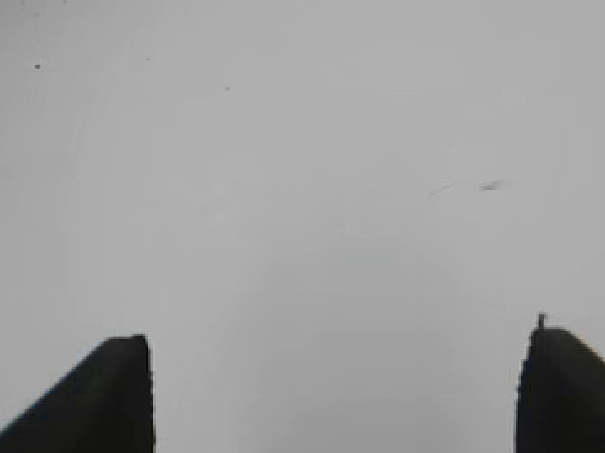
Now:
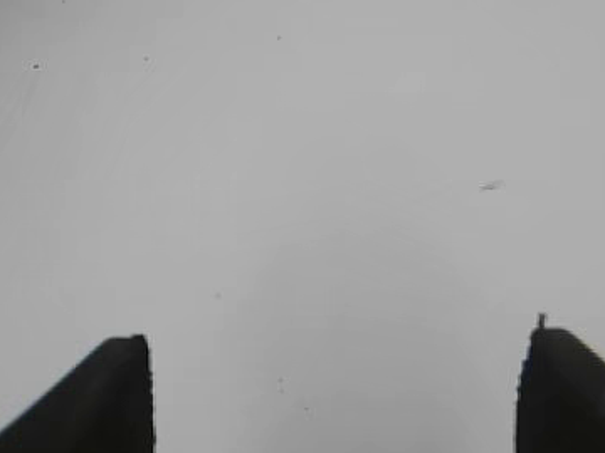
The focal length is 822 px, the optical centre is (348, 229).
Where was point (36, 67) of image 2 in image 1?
[37, 68]
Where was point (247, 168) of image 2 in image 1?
[248, 168]
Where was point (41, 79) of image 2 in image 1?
[42, 80]
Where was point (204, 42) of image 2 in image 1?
[205, 43]
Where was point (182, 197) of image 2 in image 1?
[183, 197]
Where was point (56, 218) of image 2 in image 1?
[57, 218]
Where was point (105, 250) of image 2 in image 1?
[105, 250]
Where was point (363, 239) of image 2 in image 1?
[364, 239]
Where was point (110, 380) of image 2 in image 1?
on the gripper
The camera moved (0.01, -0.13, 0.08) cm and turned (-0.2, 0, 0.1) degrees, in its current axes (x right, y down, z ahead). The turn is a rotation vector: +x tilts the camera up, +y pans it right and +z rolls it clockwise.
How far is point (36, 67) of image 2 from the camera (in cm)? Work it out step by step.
Match in image 1: (37, 68)
Lens distortion: small
With the camera's turn undone = (37, 68) rotated by (0.2, 0, -0.1) degrees = (37, 66)
Shift in x = 37 - 36 = 1 px, too small to triangulate
Depth ≈ 40.8 cm
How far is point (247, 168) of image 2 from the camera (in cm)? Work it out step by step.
Match in image 1: (248, 168)
Lens distortion: small
With the camera's turn undone = (248, 168) rotated by (0.2, 0, -0.1) degrees = (248, 165)
Shift in y = 165 - 168 = -3 px, too small to triangulate
Depth ≈ 38.1 cm
